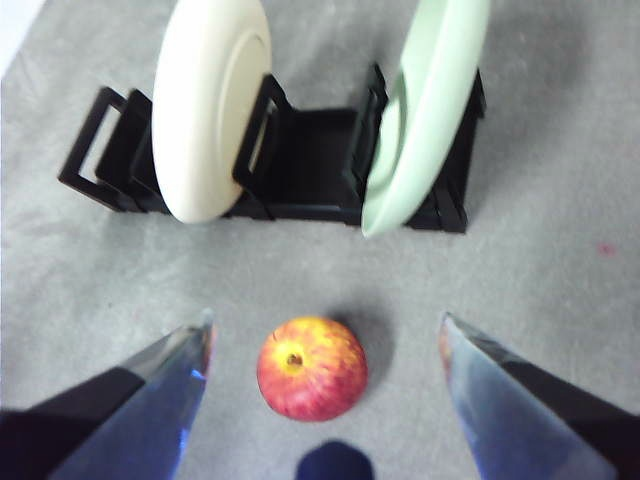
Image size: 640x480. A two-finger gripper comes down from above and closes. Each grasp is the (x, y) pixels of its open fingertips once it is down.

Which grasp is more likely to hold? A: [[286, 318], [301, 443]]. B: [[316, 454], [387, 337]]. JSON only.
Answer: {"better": "A", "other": "slips"}

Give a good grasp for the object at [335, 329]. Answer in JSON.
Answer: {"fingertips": [[297, 437], [333, 307]]}

